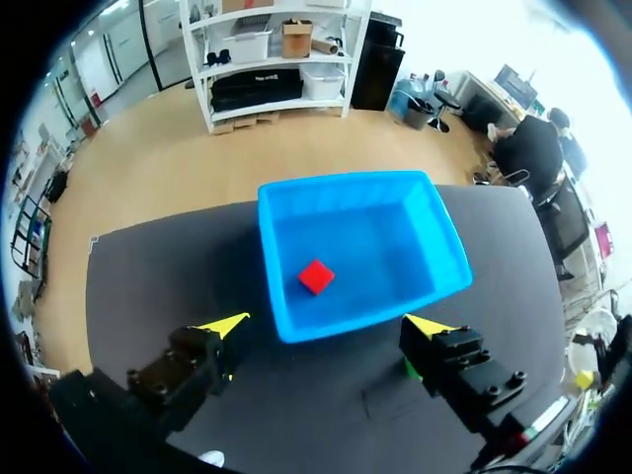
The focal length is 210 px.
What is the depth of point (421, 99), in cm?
141.6
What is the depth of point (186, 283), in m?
0.235
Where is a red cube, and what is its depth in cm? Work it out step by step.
Pixel: (316, 277)
Endpoints: (306, 267), (326, 287)
Apparent size = √((326 - 306)² + (287 - 267)²) = 28 px
Actual size ≈ 3.0 cm
Depth = focal length · actual size / apparent size = 210 · 3.0 / 28 = 22.5 cm
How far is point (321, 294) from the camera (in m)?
0.247
